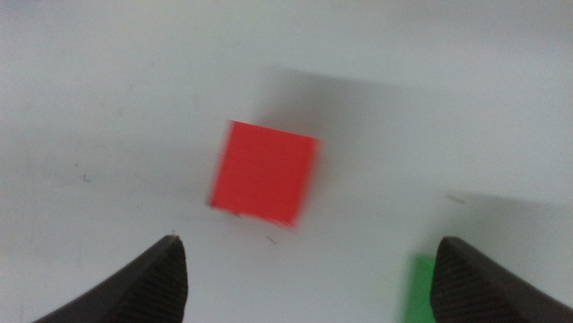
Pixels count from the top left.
how far in front of the tool tip is the red cube at pixel [263, 175], along the approach
Answer in cm.
=> I'd say 6.7 cm.
Before grasping the red cube at pixel [263, 175], does the gripper need to go left?
=> yes
